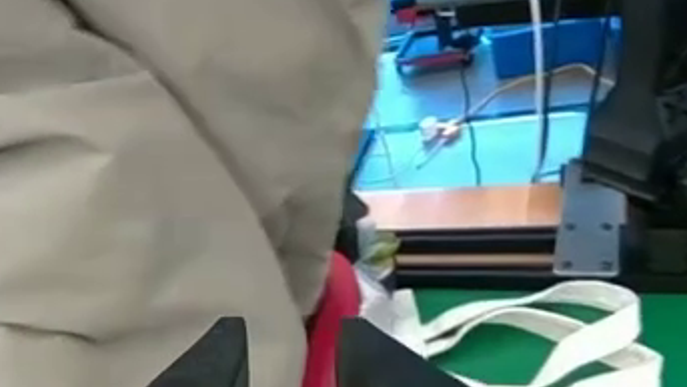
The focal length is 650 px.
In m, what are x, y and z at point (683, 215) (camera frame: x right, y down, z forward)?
(0.272, 0.020, 0.576)

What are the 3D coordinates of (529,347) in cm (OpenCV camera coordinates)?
(15.6, 13.3, 58.0)

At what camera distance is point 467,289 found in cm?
66.7

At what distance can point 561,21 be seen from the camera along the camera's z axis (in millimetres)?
912

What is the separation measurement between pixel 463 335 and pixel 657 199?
0.19m

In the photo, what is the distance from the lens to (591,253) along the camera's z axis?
0.65m

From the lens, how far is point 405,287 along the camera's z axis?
27.12 inches

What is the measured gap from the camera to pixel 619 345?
545 millimetres

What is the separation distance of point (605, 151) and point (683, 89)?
0.07 metres

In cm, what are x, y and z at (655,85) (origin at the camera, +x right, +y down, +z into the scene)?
(21.9, -7.6, 50.9)

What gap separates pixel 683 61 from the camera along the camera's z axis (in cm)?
50.6

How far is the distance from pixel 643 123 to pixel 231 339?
501 millimetres

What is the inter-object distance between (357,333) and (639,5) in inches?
18.12

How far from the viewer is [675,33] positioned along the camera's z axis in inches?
19.33

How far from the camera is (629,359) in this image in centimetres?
53.6

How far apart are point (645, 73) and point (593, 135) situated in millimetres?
74

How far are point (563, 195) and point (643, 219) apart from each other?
0.12 metres

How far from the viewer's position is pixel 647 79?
1.674 feet
